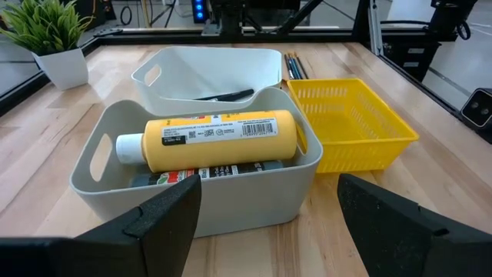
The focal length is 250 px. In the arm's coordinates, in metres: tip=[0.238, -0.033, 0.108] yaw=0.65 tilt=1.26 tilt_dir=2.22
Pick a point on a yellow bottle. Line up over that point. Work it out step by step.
Yellow bottle: pixel (219, 138)
Where the gripper would land: below the picture
Gap right in the picture ≈ -0.036 m
Gap up in the picture ≈ 0.101 m
Picture right, in the arm's axes = (cos(yaw), sin(yaw)) = (cos(0.65), sin(0.65)) = (0.796, 0.605)
Picture up, in the arm's axes = (-sin(yaw), cos(yaw)) = (-0.605, 0.796)
Move = gap right · picture right + gap up · picture up = -0.036 · (0.796, 0.605) + 0.101 · (-0.605, 0.796) = (-0.090, 0.059) m
Target = tip + move = (0.238, -0.033) + (-0.090, 0.059) = (0.148, 0.026) m
Length of the move = √((-0.090)² + 0.059²) = 0.108 m
Lined up before the move (within 0.02 m)? 0.108 ≥ 0.02, so no
